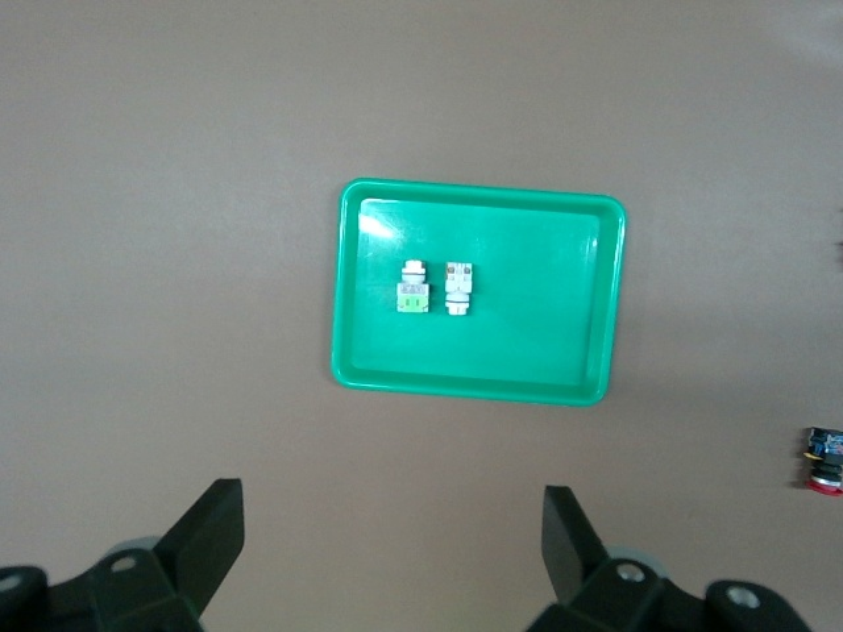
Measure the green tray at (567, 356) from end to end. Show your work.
Physical size: about 34.1 cm
Endpoints: (335, 281), (618, 303)
Size in the image = sqrt((618 - 335)^2 + (303 - 281)^2) = 284 px
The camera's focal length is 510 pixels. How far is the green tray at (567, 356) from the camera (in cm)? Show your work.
Depth = focal length * physical size / size in the image = 510 * 34.1 / 284 = 61.2 cm
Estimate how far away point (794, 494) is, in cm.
65.7
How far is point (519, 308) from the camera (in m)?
0.635
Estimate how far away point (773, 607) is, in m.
0.094
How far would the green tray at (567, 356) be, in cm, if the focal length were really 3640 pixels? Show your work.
Depth = focal length * physical size / size in the image = 3640 * 34.1 / 284 = 437.1 cm
